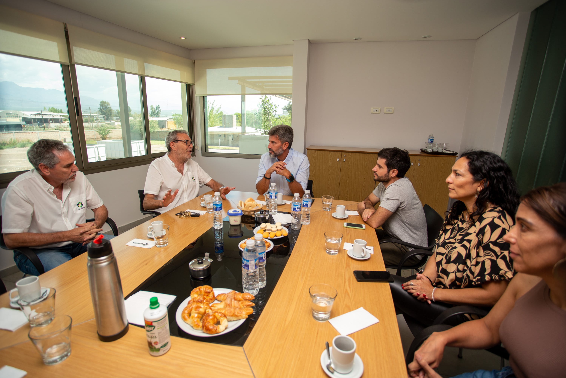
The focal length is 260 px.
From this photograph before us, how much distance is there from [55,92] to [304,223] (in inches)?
134

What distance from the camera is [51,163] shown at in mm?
1912

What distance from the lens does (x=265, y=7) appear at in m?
3.08

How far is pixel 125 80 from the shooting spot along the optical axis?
12.9 ft

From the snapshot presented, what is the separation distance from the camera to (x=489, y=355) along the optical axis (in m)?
1.87

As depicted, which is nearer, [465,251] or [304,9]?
[465,251]

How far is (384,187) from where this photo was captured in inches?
98.9

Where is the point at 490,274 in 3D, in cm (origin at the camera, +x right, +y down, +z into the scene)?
(102, 42, 129)

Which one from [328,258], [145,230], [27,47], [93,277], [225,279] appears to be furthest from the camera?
[27,47]

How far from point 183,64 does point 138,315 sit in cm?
487

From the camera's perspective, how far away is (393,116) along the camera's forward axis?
4.51 metres

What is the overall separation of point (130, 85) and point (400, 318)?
15.3 feet

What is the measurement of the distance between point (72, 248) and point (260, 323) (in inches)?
74.7

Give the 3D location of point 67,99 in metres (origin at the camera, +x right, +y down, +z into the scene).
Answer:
(-2.67, -1.11, 3.25)

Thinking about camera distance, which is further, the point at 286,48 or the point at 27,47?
the point at 286,48

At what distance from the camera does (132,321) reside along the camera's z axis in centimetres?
104

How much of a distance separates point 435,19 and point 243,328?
409 centimetres

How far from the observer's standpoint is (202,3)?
3.03 metres

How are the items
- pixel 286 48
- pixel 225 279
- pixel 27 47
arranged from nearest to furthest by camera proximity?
pixel 225 279 → pixel 27 47 → pixel 286 48

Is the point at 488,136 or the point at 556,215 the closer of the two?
the point at 556,215

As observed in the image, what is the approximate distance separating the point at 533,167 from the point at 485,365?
212cm

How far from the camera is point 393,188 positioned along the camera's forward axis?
214 cm

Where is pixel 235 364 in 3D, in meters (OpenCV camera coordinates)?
(-0.15, 0.58, 0.86)
